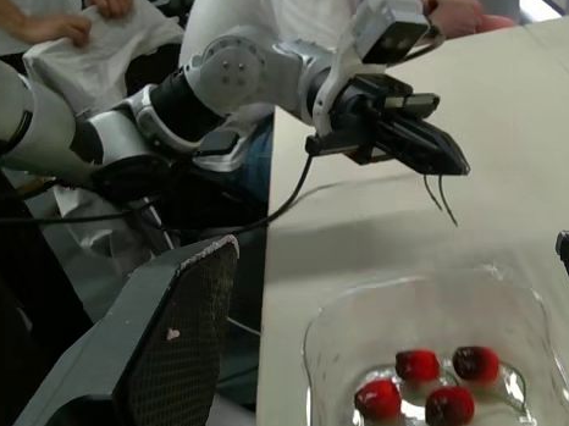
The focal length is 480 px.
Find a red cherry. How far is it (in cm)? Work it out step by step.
Position in the image: (449, 405)
Edge pixels: (425, 409), (474, 409)
Span in pixels = 474 - 425 = 49 px
Real span ~ 3.1 cm
Depth = focal length * real span / span in pixels = 480 * 3.1 / 49 = 30.4 cm
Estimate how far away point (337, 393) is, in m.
0.356
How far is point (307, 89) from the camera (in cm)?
38.6
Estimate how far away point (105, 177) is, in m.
0.398
